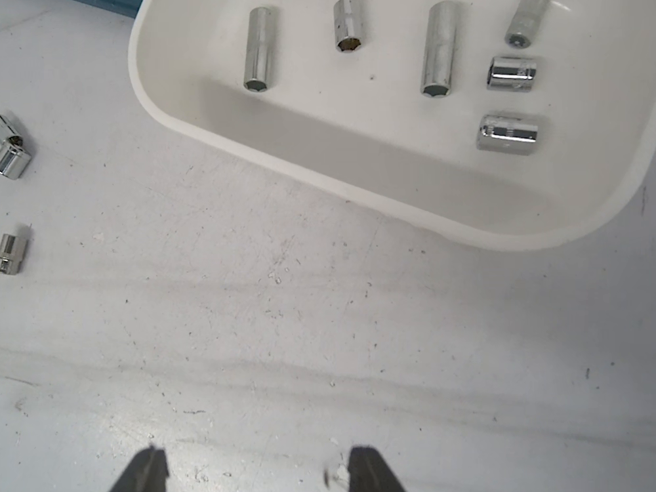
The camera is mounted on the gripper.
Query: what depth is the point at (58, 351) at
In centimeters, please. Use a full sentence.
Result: The distance between the lens and the point at (58, 351) is 27.2 cm.
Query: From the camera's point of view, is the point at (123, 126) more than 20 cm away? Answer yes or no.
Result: yes
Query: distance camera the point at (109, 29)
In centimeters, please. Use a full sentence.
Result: The distance from the camera to the point at (109, 29) is 30.6 cm.
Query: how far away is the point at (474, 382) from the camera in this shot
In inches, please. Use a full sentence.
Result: Along the camera's viewing axis, the point at (474, 382) is 9.6 in out.
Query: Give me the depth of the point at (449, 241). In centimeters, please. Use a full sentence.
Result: Looking through the camera, the point at (449, 241) is about 25.6 cm away.
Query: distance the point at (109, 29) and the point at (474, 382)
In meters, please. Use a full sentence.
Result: The segment joining the point at (109, 29) and the point at (474, 382) has a length of 0.330 m.
